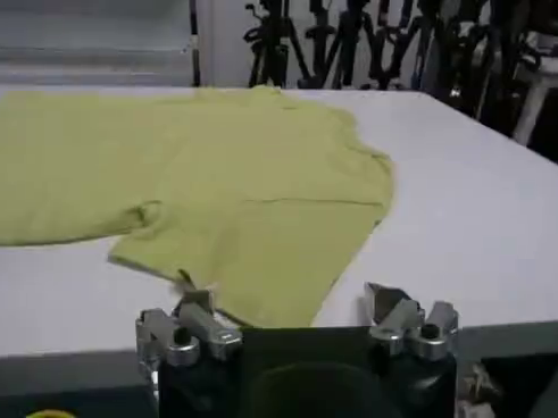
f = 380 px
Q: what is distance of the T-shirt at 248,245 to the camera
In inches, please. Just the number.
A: 11.1
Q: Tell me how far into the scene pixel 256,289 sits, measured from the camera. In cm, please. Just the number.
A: 24.7
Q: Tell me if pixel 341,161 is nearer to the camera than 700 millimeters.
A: Yes
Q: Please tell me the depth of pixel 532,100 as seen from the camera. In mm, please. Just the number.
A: 1307
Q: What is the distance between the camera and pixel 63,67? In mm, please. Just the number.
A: 1132
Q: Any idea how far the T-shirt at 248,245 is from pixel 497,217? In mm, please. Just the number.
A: 233
